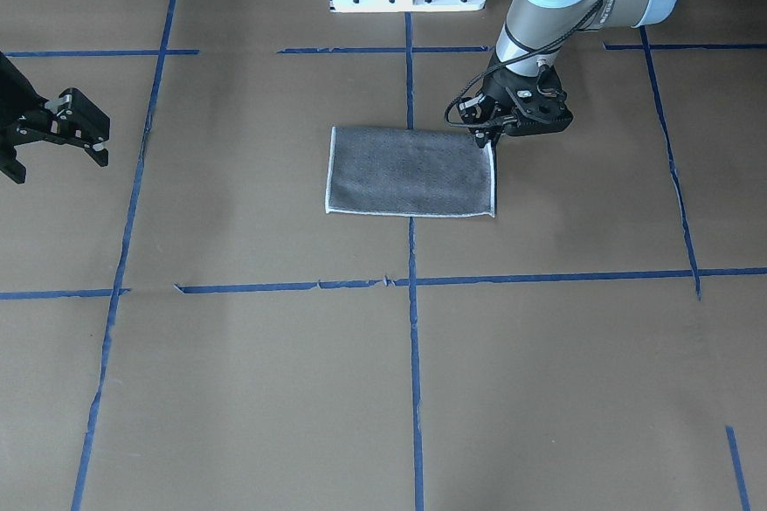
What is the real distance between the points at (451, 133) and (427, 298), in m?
0.259
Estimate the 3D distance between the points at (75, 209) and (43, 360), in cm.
21.1
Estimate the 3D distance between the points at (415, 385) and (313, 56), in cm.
54.9
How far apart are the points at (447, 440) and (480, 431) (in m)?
0.043
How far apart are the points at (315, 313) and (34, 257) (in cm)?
39.6
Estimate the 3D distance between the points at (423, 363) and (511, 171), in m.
0.315
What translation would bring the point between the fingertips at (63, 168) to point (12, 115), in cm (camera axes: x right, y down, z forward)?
2.6, -4.1, -11.3
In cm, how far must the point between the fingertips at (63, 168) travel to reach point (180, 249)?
20.3
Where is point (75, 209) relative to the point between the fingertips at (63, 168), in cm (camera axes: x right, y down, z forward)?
-10.1, 4.5, 18.3
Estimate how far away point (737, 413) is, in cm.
78.1
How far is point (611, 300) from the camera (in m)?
0.839
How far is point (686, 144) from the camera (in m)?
0.947
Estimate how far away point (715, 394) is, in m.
0.787
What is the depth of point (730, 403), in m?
0.783
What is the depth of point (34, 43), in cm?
96.8
